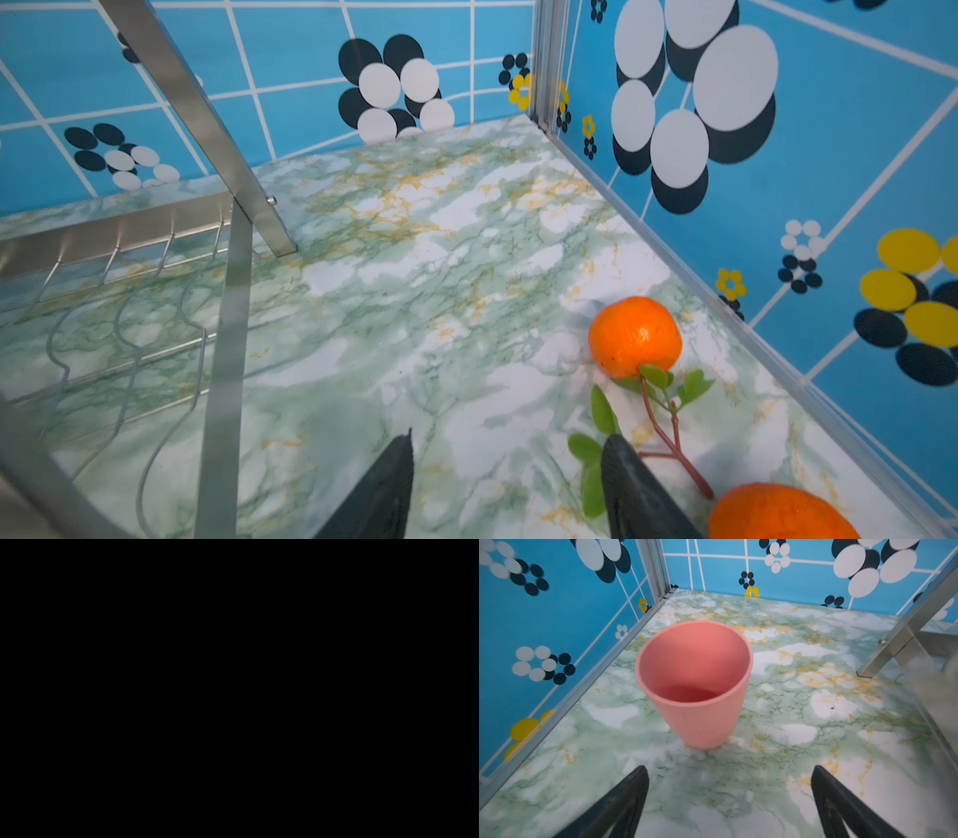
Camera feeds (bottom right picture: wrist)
The side of the gripper that the pink cup located at 694,683 is on is the left.
Relative to the gripper, the rack leg located at 893,648 is on the right.
To aim directly at the rack leg located at 893,648, the end effector must shift, in its own camera frame, up.
